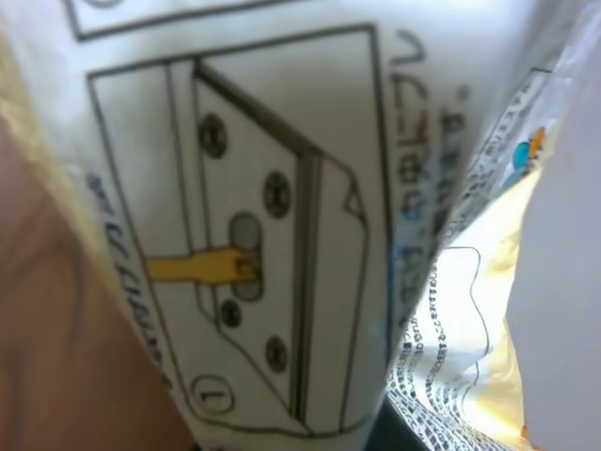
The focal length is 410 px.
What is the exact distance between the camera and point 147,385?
38.8 cm

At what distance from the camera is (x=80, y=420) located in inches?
13.92

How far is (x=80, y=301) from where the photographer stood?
1.183 ft

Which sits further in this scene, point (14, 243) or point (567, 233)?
point (567, 233)

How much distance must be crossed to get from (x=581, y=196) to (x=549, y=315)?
18.7 cm

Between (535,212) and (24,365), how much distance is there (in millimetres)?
694

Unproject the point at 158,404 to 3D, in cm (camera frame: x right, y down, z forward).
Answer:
(-13.9, 17.4, 39.3)

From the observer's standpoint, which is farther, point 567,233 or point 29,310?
point 567,233

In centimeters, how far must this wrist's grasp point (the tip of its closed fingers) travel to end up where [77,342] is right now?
33.5

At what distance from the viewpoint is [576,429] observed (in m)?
0.486

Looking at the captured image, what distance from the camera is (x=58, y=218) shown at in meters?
0.354

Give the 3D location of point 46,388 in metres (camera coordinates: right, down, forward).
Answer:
(-0.217, 0.140, 0.341)

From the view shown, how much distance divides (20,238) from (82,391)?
5.68 inches

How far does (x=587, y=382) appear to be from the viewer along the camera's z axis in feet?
1.637

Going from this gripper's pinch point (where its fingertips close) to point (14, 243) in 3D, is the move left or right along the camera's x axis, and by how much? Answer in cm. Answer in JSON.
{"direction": "left", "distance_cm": 23.8}

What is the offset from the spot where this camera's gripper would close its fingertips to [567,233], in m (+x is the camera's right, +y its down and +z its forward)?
(0.392, -0.023, 0.501)

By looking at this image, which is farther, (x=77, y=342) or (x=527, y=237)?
(x=527, y=237)

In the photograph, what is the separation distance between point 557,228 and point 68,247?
25.31 inches

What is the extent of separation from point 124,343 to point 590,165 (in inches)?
26.65

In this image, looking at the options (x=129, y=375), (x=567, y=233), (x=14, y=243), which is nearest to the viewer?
(x=14, y=243)

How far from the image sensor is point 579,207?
1.968ft

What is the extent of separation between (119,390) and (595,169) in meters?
0.692

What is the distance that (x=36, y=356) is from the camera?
0.339 m

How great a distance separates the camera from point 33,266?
341mm

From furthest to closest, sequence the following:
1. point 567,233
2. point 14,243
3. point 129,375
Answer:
point 567,233
point 129,375
point 14,243

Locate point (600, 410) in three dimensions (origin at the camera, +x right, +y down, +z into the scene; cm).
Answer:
(35.1, 21.6, 47.9)
